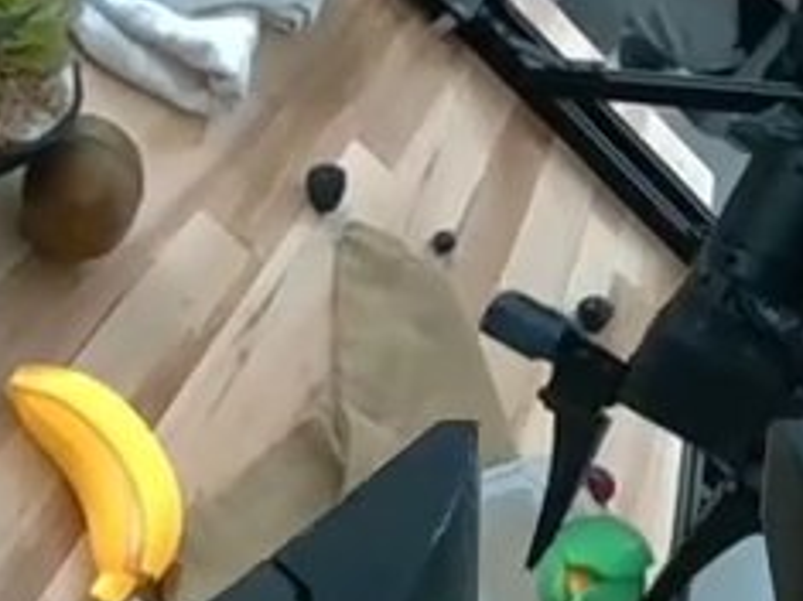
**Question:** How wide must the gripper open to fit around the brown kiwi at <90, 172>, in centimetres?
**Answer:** ~4.6 centimetres.

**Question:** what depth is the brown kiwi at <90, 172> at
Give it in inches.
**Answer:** ~18.2 inches.

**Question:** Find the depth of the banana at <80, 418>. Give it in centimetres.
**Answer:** ~42.3 centimetres.

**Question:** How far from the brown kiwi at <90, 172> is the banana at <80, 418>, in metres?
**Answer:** ~0.107 metres.

